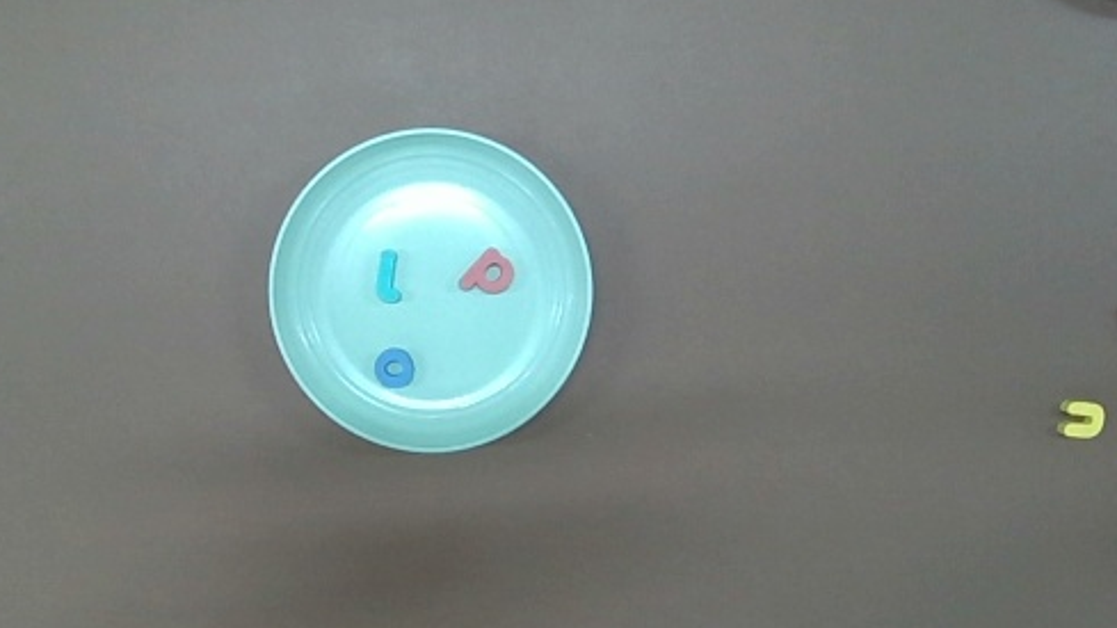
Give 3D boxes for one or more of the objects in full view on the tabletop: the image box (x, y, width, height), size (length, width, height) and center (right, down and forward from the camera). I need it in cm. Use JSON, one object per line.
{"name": "mint green plate", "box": [270, 128, 322, 324], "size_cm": [19.3, 19.2, 2.2], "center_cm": [-8.0, -1.3, 55.0]}

